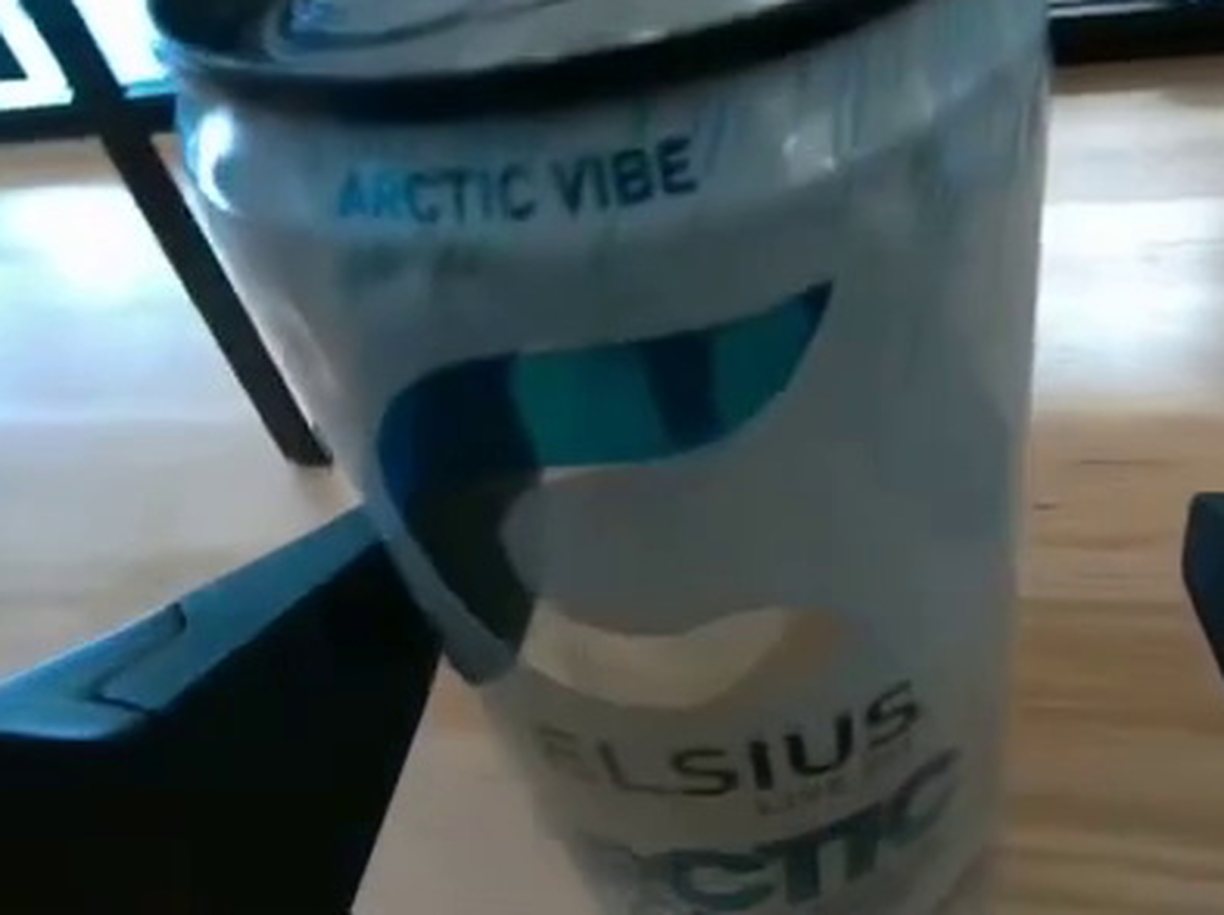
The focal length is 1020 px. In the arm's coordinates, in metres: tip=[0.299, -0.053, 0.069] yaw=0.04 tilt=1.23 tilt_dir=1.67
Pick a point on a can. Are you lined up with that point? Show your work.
Can: at (612, 60)
Going straight down, the gripper lands at: (898, 884)
Offset right in the picture ≈ -0.009 m
Offset up in the picture ≈ -0.019 m, after correcting for the viewing angle (in raw pixels, the point is above the landing spot)
Picture right, in the arm's axes = (cos(yaw), sin(yaw)) = (cos(0.04), sin(0.04)) = (0.999, 0.040)
Picture up, in the arm's axes = (-sin(yaw), cos(yaw)) = (-0.040, 0.999)
Move = offset right × picture right + offset up × picture up = -0.009 × (0.999, 0.040) + (-0.019) × (-0.040, 0.999) = (-0.008, -0.019) m
New position = tip + move = (0.299, -0.053) + (-0.008, -0.019) = (0.291, -0.072) m
Length of the move = √((-0.008)² + (-0.019)²) = 0.021 m
Lined up (within 0.02 m)? 0.021 ≥ 0.02, so no
